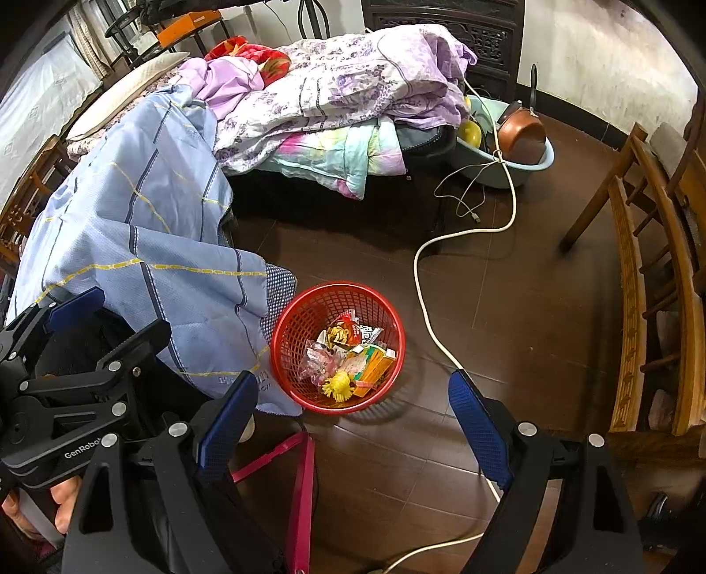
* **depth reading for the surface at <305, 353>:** 0.460 m
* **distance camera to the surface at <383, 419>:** 0.515 m
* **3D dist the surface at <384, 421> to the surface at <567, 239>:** 0.668 m
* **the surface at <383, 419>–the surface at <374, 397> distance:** 0.192 m
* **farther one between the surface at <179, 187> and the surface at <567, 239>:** the surface at <567, 239>
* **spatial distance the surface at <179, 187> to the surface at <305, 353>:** 0.362 m
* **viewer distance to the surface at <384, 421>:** 0.513 m
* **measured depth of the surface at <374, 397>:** 0.359 m
